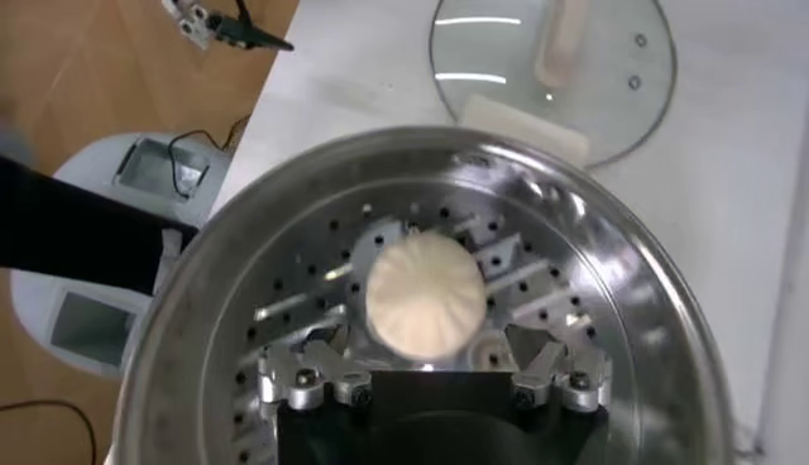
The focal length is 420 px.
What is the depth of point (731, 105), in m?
0.475
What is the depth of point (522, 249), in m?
0.283
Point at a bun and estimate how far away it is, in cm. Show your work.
Pixel: (424, 295)
Edges: (402, 355), (449, 238)
Apparent size = sqrt((449 - 402)**2 + (355 - 238)**2) = 126 px
Actual size ~ 7.6 cm
Depth = focal length * actual size / apparent size = 420 * 7.6 / 126 = 25.3 cm
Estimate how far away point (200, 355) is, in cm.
25.7
